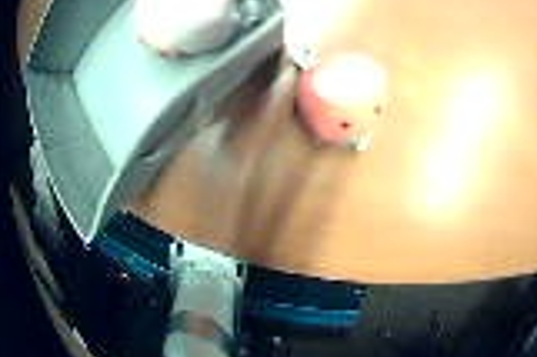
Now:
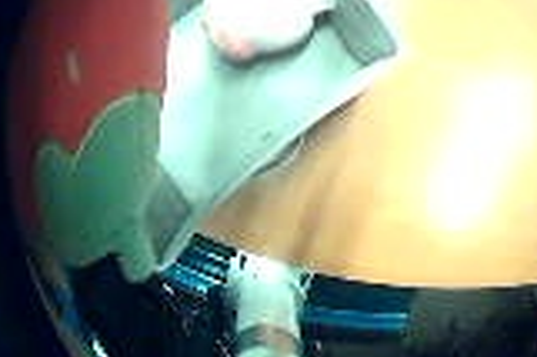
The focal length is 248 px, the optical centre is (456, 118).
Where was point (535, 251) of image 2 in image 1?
[503, 243]
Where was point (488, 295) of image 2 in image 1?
[471, 284]
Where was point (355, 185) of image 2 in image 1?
[282, 171]
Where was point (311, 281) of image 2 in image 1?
[248, 273]
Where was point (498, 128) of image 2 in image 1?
[450, 109]
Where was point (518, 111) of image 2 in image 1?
[475, 91]
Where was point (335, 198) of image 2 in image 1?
[262, 185]
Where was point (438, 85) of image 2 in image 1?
[375, 60]
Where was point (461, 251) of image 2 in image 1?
[413, 244]
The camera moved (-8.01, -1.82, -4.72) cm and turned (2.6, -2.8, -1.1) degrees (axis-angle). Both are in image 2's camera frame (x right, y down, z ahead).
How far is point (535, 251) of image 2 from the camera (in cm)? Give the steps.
Match in image 1: (503, 243)
Lens distortion: too large to triangulate
Depth ≈ 66.2 cm
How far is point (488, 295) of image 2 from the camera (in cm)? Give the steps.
Match in image 1: (471, 284)
Lens distortion: too large to triangulate
Depth ≈ 162.2 cm
